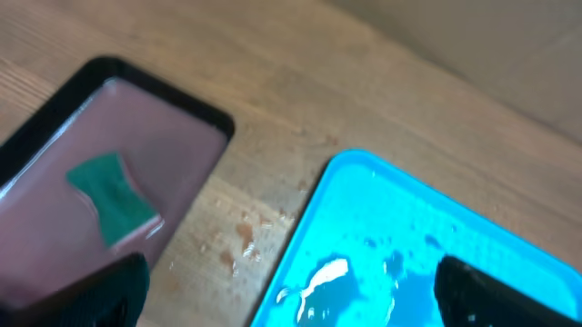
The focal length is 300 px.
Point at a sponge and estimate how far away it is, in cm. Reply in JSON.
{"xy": [128, 216], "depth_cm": 28.8}
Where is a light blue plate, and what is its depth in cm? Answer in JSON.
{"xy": [380, 227], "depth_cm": 37.5}
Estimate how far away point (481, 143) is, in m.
0.473
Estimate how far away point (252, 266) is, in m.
0.328
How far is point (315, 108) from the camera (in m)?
0.424
